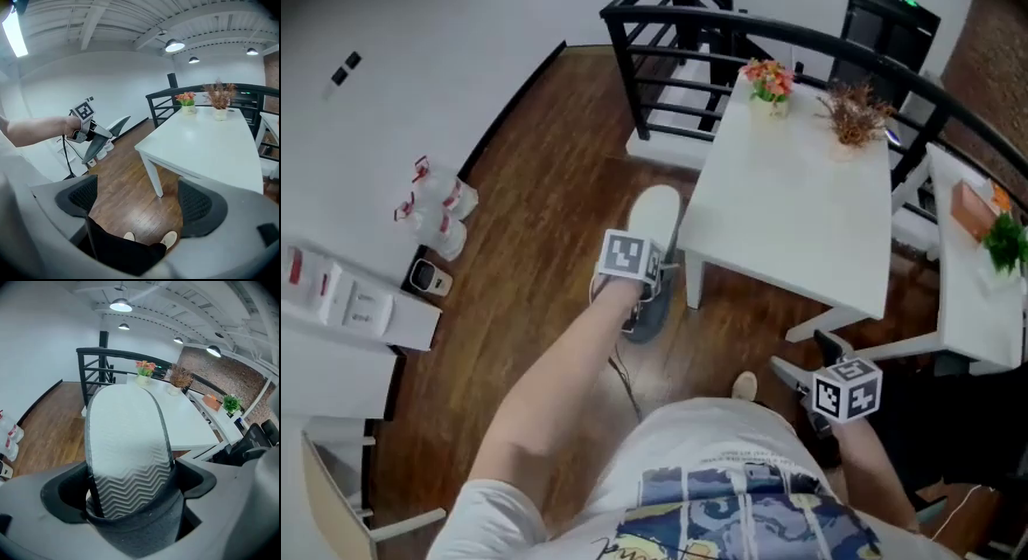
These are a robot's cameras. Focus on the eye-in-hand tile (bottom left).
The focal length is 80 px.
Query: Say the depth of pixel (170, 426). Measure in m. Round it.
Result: I'd say 0.42 metres.
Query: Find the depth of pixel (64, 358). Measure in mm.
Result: Pixel (64, 358) sits about 1609 millimetres away.
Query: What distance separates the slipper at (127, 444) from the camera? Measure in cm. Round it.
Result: Depth: 9 centimetres.
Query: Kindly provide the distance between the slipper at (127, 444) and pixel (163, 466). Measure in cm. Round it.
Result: Approximately 5 centimetres.
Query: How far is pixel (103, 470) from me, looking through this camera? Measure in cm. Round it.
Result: 7 centimetres.
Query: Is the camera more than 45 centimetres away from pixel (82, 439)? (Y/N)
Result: Y.
